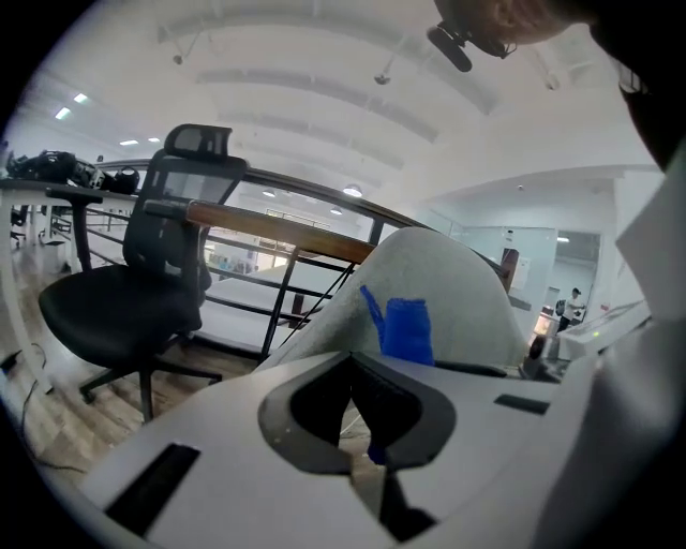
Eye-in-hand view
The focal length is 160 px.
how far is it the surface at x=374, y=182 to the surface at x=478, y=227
About 346.4 centimetres
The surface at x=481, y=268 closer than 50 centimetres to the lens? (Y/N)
Y
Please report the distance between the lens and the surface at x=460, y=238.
About 399.0 centimetres
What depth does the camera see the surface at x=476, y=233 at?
About 351.0 centimetres
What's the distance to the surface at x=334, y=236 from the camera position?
About 20.7 centimetres
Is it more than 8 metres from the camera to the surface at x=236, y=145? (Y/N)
N
